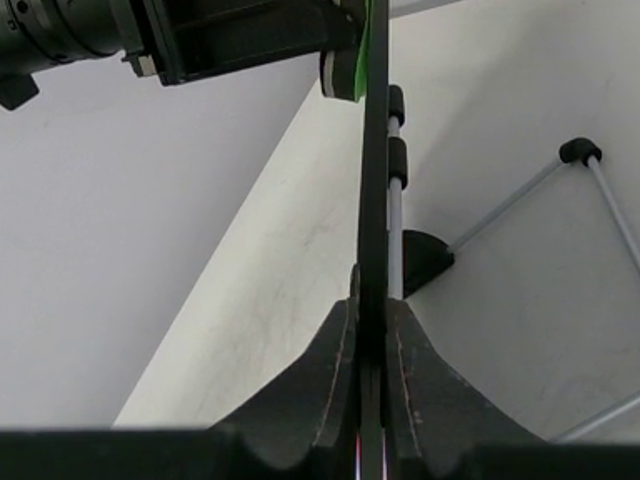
Which is more close to camera, pixel (x=535, y=144) or pixel (x=552, y=320)? Answer: Pixel (x=552, y=320)
What's the depth of pixel (x=220, y=127) in this frame? Measure in centimetres. No need to be exact. Answer: Approximately 85 centimeters
what's the real distance pixel (x=179, y=99) to pixel (x=220, y=127)
Measure in centimetres. No need to be exact. Answer: Approximately 6 centimeters
